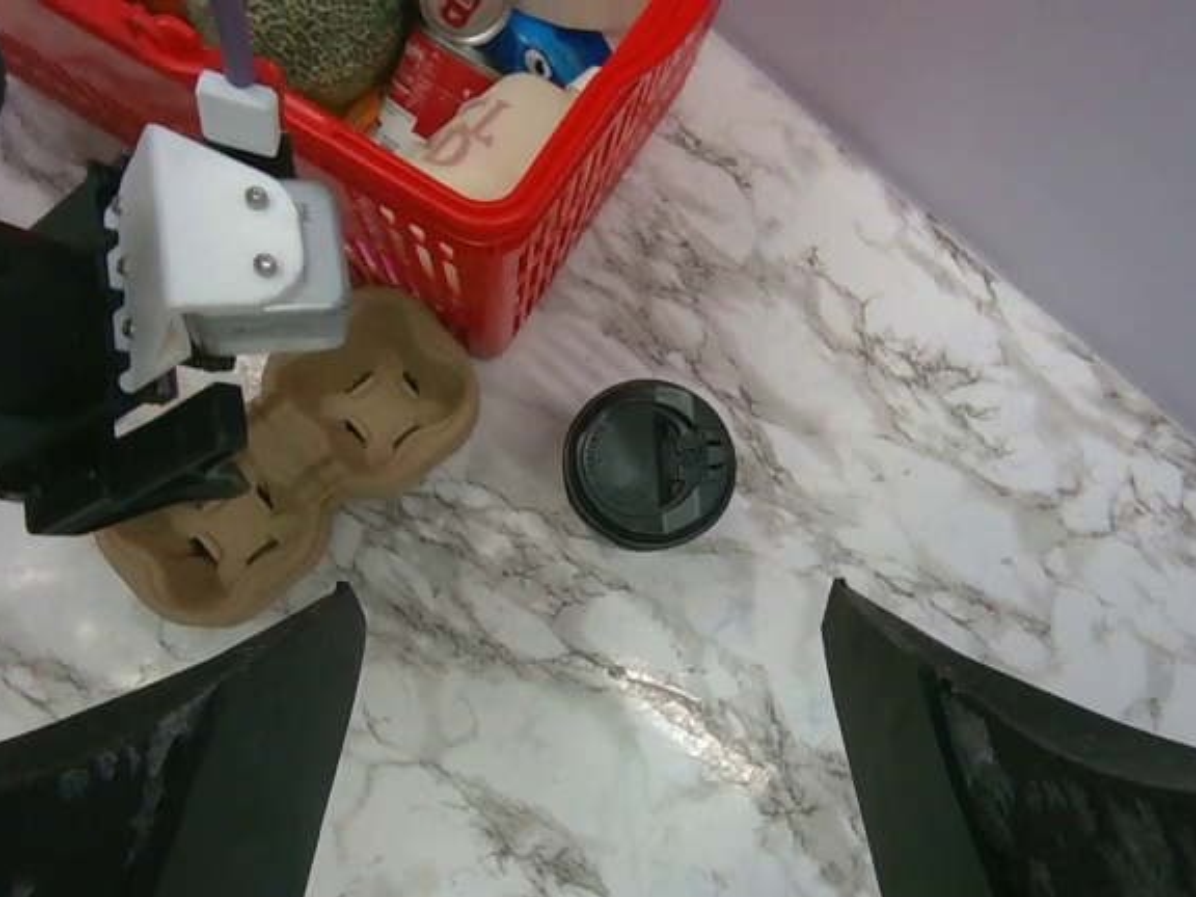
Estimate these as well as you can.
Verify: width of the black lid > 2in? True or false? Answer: True
